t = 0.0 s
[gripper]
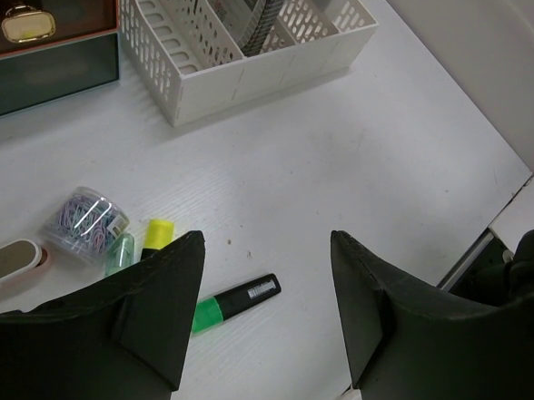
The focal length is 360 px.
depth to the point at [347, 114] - 542 mm
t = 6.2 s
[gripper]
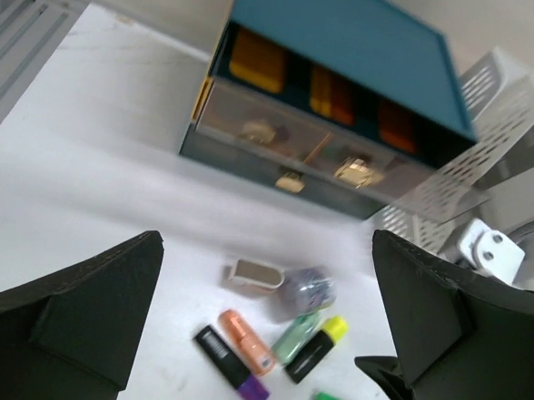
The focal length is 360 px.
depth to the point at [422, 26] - 529 mm
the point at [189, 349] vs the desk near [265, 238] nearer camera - the point at [189, 349]
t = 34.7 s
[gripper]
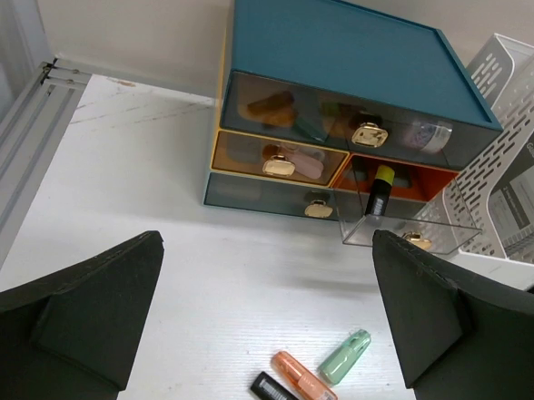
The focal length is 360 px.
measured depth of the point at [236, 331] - 422 mm
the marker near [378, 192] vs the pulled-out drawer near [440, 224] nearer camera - the pulled-out drawer
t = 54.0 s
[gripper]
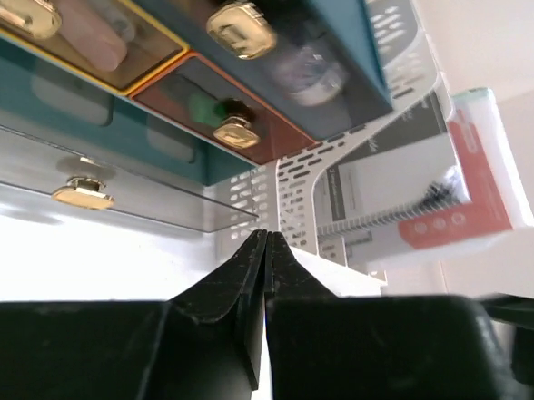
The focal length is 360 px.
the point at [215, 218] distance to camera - 430 mm
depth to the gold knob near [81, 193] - 247 mm
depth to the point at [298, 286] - 86 mm
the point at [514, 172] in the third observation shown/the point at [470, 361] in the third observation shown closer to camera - the point at [470, 361] in the third observation shown
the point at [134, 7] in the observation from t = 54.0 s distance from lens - 193 mm
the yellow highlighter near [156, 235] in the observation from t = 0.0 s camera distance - 365 mm
